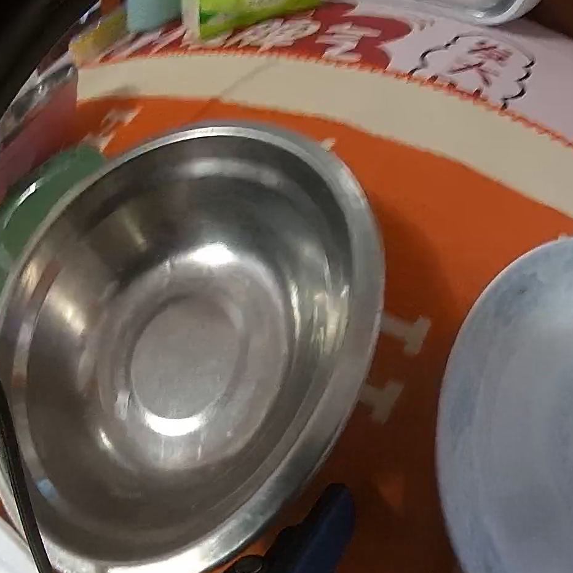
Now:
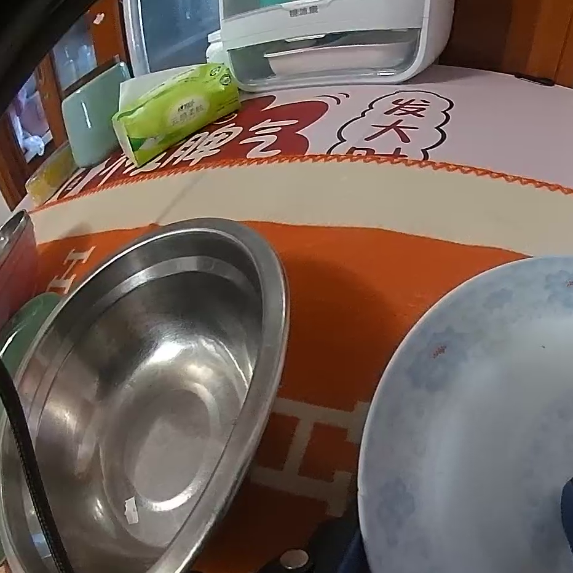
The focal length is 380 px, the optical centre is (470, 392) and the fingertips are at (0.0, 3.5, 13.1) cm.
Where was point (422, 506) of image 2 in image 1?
[476, 422]
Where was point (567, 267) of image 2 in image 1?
out of view
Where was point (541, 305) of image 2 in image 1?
out of view
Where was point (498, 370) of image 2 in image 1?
[561, 325]
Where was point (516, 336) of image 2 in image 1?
out of view
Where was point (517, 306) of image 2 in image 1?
out of view
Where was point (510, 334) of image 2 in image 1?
out of view
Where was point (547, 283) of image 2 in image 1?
out of view
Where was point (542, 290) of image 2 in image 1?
out of view
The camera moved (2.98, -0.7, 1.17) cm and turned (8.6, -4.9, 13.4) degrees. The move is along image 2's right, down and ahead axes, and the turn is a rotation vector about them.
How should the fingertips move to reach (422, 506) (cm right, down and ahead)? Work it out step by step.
In image 1: (476, 422)
Lens distortion: small
Corrected for the turn = (476, 422) rotated by (-8.6, 4.9, -13.4) degrees = (523, 474)
Parallax in x = 523 - 422 = 101 px
Pixels from centre = 523 - 470 = 53 px
Depth = (focal length * move right - pixels from centre * move ahead) / parallax = (380 * 2.98 - 53 * 1.17) / 101 = (1132.4 - 62.01) / 101 = 1070.39 / 101 = 10.6 cm
Right of the camera = (x - centre x) * depth / focal length = (422 - 470) * 10.6 / 380 = -1.3 cm
Down from the camera = (y - centre y) * depth / focal length = (506 - 392) * 10.6 / 380 = 3.2 cm
From the fingertips = (right, down, depth) - fingertips = (-1.3, 3.2, 10.6) - (0.0, 3.5, 13.1) = (-1.3, -0.3, -2.5) cm
If I closed now, would that point be between the fingertips? yes
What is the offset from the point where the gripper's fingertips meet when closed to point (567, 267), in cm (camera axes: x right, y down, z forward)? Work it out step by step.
In image 1: out of view, so can't triangulate
Depth by eye ~ 14.3 cm
Right of the camera ~ 3.9 cm
Down from the camera ~ -5.0 cm
From the fingertips = (right, down, depth) - fingertips = (3.9, -5.0, 14.3) - (0.0, 3.5, 13.1) = (3.9, -8.5, 1.2) cm
If I closed now, would that point be between the fingertips? no
